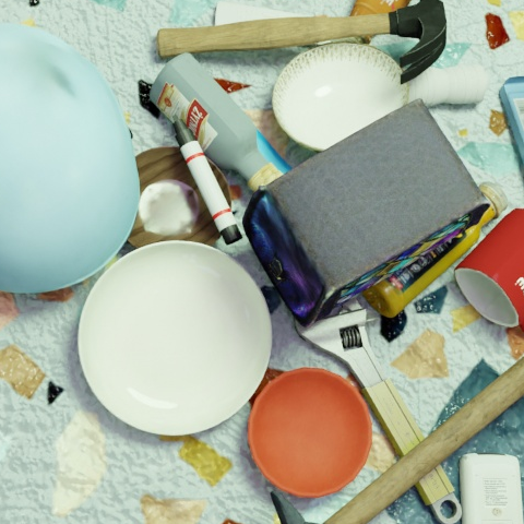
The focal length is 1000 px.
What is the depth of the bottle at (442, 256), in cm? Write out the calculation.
Edge pixels: (374, 309), (502, 190)
Real span ≈ 18.5 cm
Span in pixels = √((502 - 374)² + (309 - 190)²) = 175 px
Distance = focal length · real span / span in pixels = 1000 · 18.5 / 175 = 105.7 cm
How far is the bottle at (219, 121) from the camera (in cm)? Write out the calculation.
Edge pixels: (163, 67), (270, 182)
Real span ≈ 16.2 cm
Span in pixels = √((270 - 163)² + (182 - 67)²) = 157 px
Distance = focal length · real span / span in pixels = 1000 · 16.2 / 157 = 103.2 cm
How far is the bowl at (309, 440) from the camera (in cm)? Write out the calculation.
Edge pixels: (309, 368), (309, 498)
Real span ≈ 12.6 cm
Span in pixels = 498 - 368 = 130 px
Distance = focal length · real span / span in pixels = 1000 · 12.6 / 130 = 96.9 cm
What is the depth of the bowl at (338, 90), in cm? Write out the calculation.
Edge pixels: (279, 126), (396, 60)
Real span ≈ 14.2 cm
Span in pixels = √((396 - 279)² + (126 - 60)²) = 134 px
Distance = focal length · real span / span in pixels = 1000 · 14.2 / 134 = 106.0 cm
